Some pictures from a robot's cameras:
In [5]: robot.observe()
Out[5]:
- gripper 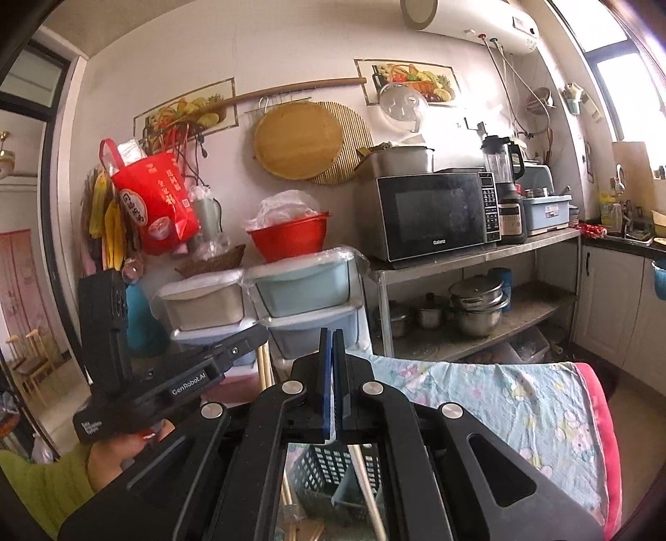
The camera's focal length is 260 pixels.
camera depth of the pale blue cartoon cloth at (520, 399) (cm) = 37.4
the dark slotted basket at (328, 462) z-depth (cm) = 29.6
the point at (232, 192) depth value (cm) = 100.8
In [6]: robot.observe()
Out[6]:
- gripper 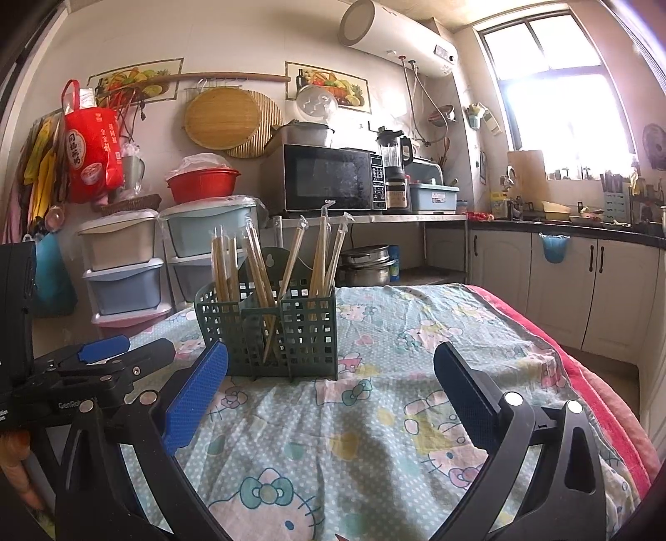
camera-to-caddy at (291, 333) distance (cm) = 29.2
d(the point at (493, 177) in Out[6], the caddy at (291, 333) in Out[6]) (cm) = 203.8
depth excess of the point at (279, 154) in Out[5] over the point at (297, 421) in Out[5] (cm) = 89.8
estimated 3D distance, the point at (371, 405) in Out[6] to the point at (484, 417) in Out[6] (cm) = 20.1
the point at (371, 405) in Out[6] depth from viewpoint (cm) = 23.9
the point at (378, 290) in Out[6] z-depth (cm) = 67.6
